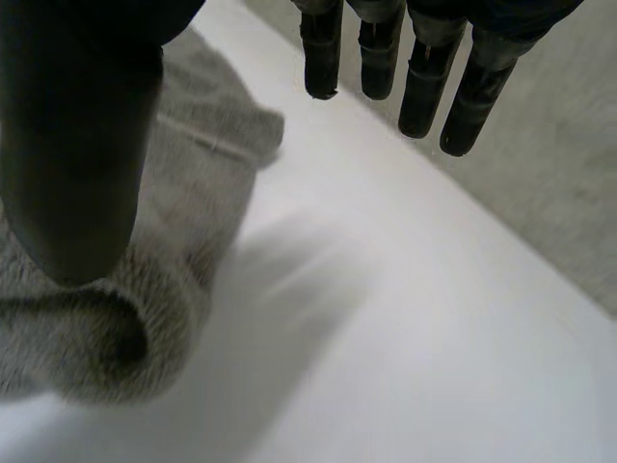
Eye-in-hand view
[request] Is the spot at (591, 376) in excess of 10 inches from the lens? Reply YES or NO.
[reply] YES
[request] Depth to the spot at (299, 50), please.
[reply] 27.5 inches
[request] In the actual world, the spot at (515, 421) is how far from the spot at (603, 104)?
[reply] 17.5 inches
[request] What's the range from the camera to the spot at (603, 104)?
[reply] 19.8 inches
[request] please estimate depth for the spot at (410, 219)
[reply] 17.6 inches
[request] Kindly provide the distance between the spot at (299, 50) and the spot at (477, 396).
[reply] 24.8 inches
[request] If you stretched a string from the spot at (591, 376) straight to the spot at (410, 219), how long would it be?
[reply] 10.0 inches
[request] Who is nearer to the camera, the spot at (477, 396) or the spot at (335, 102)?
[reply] the spot at (477, 396)
